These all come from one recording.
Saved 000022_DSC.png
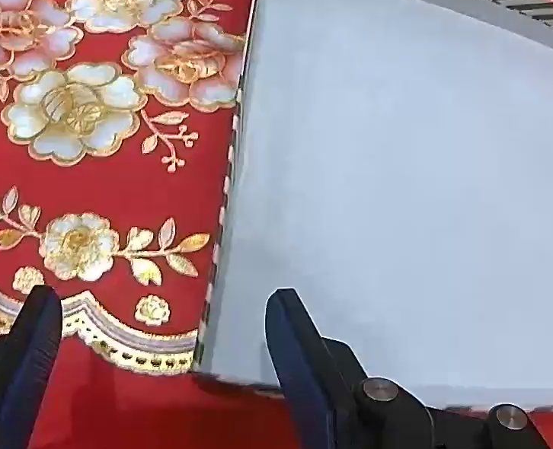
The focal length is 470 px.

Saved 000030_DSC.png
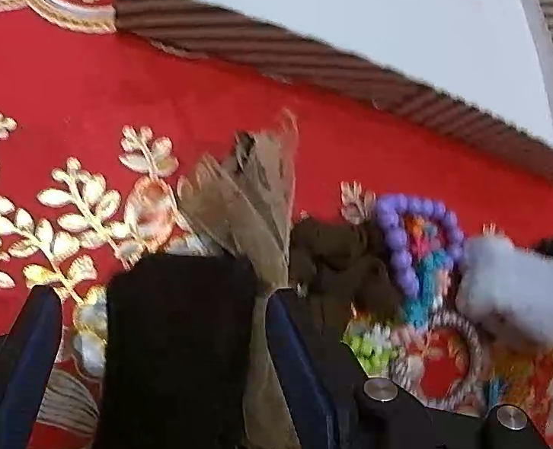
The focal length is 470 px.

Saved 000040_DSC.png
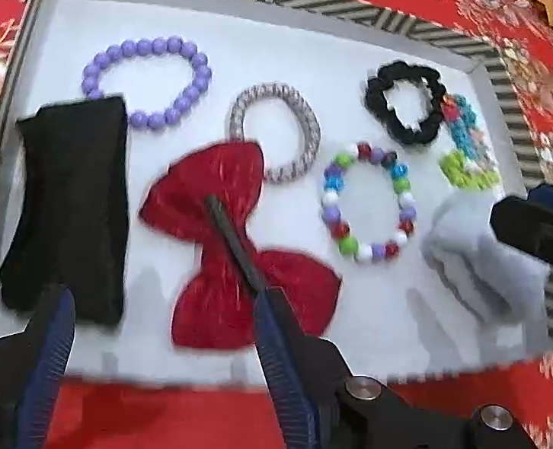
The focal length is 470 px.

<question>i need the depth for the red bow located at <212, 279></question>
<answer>Approximately 21 centimeters</answer>
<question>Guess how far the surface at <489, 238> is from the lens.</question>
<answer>Approximately 24 centimeters</answer>
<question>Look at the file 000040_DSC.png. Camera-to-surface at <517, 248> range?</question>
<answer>Approximately 16 centimeters</answer>
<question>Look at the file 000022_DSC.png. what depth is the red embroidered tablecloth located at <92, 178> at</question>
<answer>Approximately 18 centimeters</answer>
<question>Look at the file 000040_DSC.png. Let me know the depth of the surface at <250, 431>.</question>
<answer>Approximately 21 centimeters</answer>
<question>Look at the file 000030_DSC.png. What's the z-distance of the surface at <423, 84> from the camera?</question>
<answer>Approximately 21 centimeters</answer>
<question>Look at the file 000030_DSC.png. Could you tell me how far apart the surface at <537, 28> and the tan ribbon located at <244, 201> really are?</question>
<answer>Approximately 34 centimeters</answer>
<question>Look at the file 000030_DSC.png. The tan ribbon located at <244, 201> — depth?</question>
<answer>Approximately 17 centimeters</answer>
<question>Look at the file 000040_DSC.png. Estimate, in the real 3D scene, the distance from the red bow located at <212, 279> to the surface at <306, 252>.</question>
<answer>Approximately 6 centimeters</answer>
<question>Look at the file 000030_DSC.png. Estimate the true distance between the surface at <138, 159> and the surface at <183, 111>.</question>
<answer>Approximately 3 centimeters</answer>
